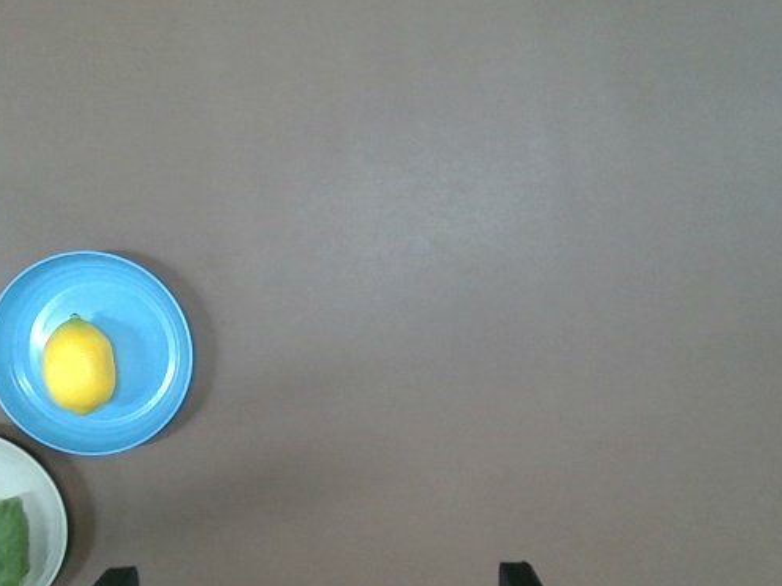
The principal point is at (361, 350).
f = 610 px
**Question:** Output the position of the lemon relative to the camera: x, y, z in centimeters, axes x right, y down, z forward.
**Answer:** (-25.1, 1.5, 54.2)

